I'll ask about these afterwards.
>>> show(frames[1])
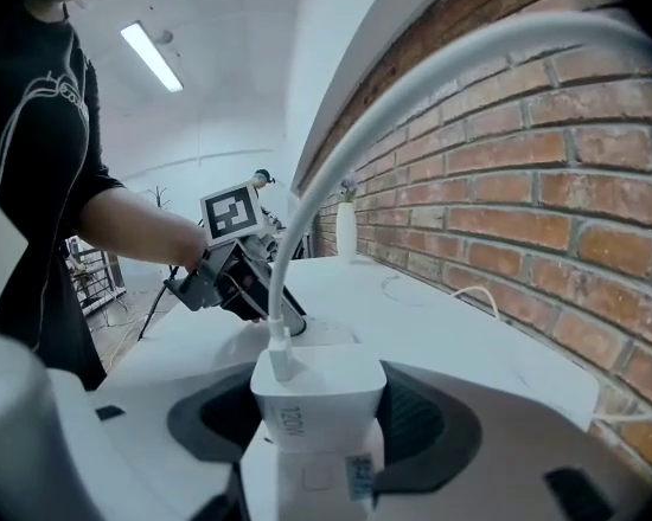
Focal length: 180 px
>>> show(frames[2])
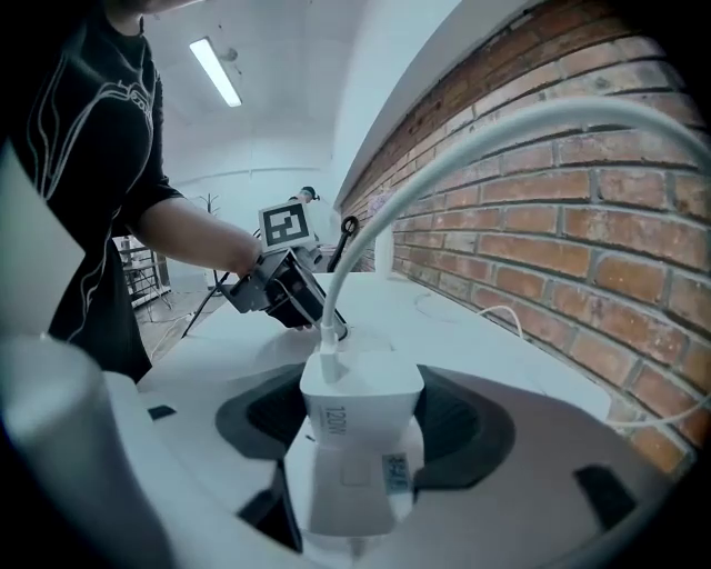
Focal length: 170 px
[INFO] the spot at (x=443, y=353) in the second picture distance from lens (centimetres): 23
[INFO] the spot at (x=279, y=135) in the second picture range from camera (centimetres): 215
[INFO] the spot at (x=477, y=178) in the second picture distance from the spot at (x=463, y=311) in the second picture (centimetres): 33
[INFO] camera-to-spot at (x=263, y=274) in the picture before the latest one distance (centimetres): 20
